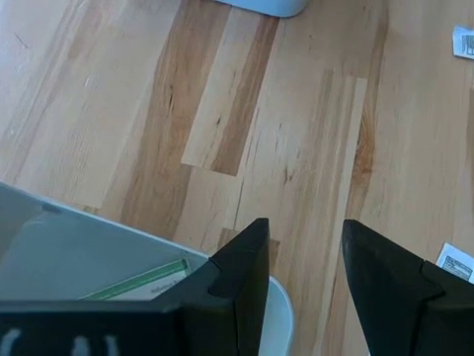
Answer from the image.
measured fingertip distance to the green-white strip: 145 millimetres
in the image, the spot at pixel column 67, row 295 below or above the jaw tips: Below
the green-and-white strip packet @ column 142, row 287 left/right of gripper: Left
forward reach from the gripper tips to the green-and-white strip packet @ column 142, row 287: 84 millimetres
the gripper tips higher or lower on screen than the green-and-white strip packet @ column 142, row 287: Higher
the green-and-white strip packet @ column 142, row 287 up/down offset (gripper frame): Down 87 millimetres
